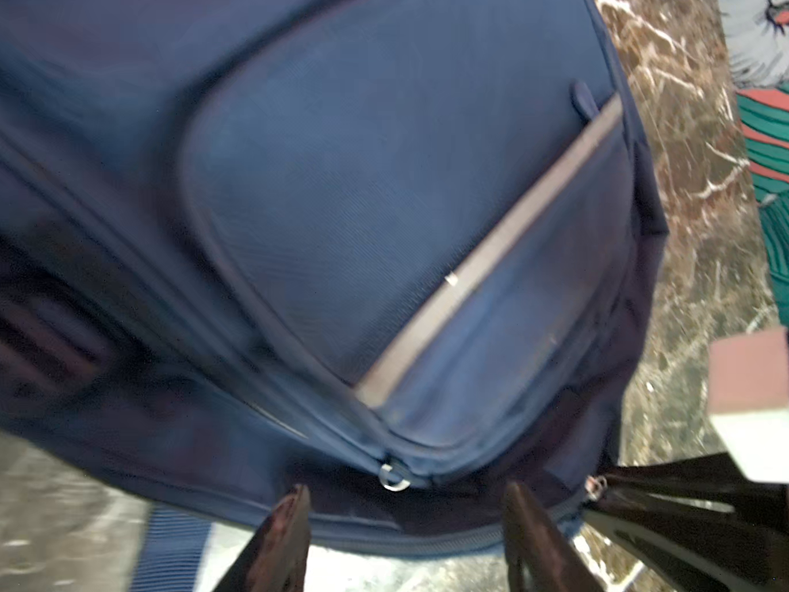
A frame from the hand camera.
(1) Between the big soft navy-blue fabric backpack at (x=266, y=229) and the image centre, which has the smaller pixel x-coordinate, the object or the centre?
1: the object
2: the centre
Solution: 1
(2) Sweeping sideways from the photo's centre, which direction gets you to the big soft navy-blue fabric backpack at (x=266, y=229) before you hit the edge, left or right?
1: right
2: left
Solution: 2
